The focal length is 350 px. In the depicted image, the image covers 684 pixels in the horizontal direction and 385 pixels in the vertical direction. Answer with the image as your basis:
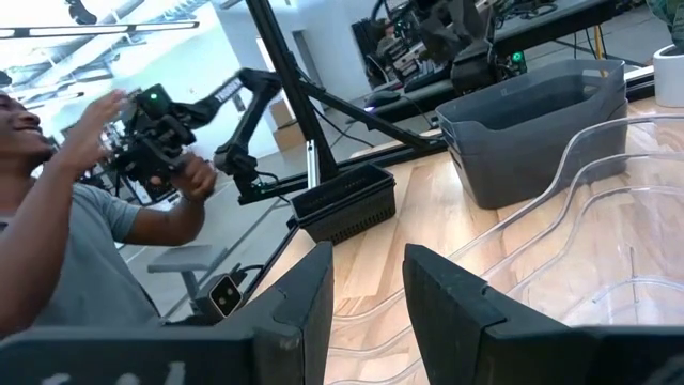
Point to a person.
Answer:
(64, 214)

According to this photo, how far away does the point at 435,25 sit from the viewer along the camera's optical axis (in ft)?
1.514

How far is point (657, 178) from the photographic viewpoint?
1.294 feet

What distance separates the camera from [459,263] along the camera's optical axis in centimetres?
39.0

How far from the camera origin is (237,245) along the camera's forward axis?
8.809 ft

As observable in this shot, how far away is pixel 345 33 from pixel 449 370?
478.7 cm

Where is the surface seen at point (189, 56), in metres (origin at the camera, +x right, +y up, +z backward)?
(-1.943, 1.785, -4.428)

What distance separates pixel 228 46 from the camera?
178.29 inches

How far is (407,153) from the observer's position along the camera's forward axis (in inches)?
29.71

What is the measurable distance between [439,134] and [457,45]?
0.310 meters

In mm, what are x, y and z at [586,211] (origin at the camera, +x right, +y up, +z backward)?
(280, -19, -388)

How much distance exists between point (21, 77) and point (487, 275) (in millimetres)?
5199

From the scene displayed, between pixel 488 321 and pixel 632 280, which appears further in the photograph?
pixel 632 280

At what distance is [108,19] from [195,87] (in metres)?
1.149

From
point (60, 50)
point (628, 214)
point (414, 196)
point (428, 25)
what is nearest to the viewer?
point (628, 214)

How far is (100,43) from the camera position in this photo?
161.67 inches

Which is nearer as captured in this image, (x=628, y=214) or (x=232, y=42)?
(x=628, y=214)

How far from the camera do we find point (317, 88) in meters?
0.745
